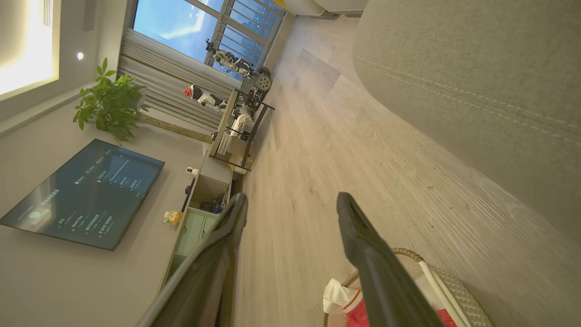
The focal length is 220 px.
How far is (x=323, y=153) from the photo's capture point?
1.121 m

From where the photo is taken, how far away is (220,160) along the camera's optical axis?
2.399 metres

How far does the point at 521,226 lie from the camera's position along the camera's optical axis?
38.2cm

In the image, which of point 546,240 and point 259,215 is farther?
point 259,215

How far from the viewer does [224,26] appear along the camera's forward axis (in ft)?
11.289

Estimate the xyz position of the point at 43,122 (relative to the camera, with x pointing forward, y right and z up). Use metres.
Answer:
(2.575, -2.915, 0.492)

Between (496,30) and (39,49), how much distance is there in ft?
13.357

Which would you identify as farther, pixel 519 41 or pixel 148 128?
pixel 148 128

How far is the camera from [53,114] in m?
2.733

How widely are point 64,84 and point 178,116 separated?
1.476 meters

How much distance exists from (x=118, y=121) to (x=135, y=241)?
73.81 inches

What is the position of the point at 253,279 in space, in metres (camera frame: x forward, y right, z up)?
(1.404, -0.229, -0.715)

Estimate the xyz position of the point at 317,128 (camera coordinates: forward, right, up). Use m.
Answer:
(1.284, 0.157, 0.197)

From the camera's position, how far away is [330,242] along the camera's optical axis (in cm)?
84.1

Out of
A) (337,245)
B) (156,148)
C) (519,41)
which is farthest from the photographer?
(156,148)

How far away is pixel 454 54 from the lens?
0.704 feet

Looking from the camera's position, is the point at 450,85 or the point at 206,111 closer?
the point at 450,85

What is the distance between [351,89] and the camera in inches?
42.79

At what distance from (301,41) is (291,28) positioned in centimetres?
99.9

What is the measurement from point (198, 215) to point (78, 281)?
85.2 centimetres

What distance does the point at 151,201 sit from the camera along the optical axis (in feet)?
7.203

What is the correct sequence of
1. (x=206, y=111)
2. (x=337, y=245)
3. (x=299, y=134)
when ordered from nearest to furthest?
(x=337, y=245)
(x=299, y=134)
(x=206, y=111)

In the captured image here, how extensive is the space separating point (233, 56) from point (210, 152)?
1.577 m
